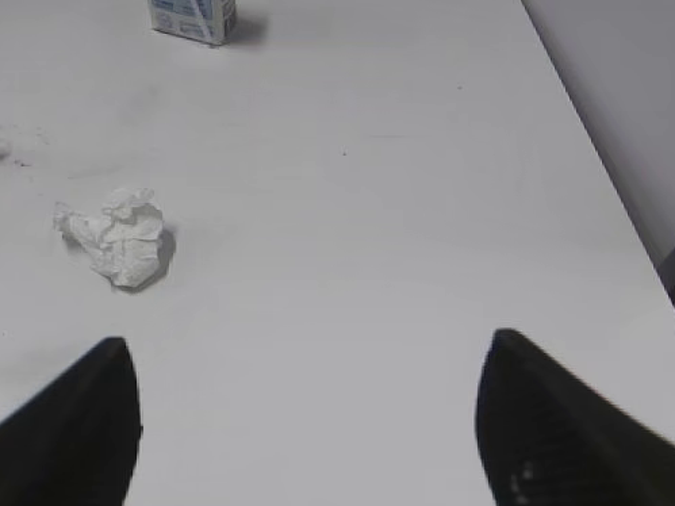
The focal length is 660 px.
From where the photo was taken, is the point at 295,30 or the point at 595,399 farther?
the point at 295,30

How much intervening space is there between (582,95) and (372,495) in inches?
14.91

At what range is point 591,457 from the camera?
0.08 meters

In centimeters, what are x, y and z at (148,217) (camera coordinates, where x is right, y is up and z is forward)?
(-11.3, 2.1, 39.3)

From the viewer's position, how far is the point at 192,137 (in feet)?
1.51

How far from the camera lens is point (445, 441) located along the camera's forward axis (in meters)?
0.34

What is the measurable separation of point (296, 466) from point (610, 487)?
272 millimetres

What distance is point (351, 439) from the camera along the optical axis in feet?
1.12

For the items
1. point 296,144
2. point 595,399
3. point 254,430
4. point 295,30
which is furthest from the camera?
point 295,30

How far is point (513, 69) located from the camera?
534 mm

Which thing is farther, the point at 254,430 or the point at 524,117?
the point at 524,117

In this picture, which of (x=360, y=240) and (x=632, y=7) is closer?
(x=360, y=240)

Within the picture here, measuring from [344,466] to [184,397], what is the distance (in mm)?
90

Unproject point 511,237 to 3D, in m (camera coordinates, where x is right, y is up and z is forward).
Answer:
(0.112, 0.010, 0.430)

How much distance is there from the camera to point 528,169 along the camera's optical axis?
468mm

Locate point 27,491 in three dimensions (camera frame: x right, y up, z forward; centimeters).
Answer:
(-3.6, -2.7, 7.6)

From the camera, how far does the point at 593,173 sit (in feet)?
1.55

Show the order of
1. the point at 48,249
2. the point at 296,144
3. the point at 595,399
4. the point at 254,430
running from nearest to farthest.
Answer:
the point at 595,399 < the point at 254,430 < the point at 48,249 < the point at 296,144

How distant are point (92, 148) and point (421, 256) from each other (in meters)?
0.23

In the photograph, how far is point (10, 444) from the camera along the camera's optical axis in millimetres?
82

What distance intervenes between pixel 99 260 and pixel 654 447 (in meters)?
0.35

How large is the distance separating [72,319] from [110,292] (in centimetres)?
2.5

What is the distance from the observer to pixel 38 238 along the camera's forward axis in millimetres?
399
